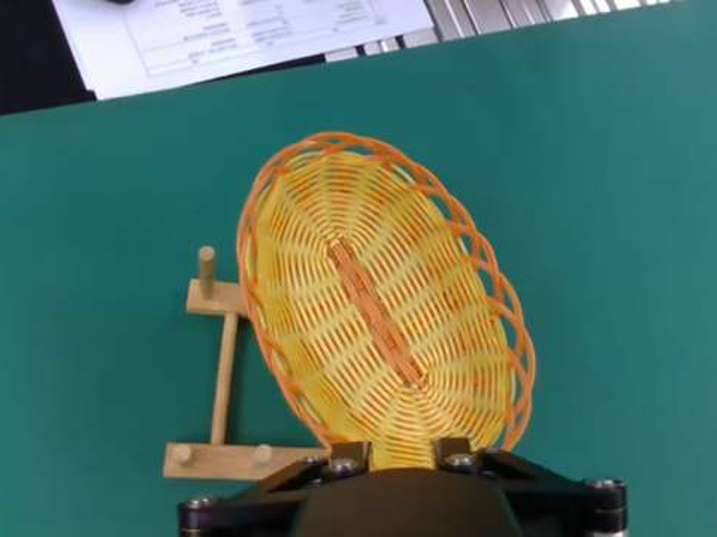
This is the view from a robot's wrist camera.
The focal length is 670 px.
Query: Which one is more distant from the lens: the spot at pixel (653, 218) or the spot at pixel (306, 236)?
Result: the spot at pixel (653, 218)
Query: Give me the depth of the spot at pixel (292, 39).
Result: 58.9 centimeters
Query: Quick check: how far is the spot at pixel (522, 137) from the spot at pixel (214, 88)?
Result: 27.1 centimeters
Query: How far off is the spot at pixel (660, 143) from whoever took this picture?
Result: 64.0 centimeters
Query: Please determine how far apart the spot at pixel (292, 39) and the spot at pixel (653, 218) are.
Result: 36.3 centimeters
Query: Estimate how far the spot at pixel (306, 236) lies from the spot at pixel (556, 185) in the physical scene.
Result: 29.1 centimeters
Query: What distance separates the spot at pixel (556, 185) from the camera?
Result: 59.9 centimeters
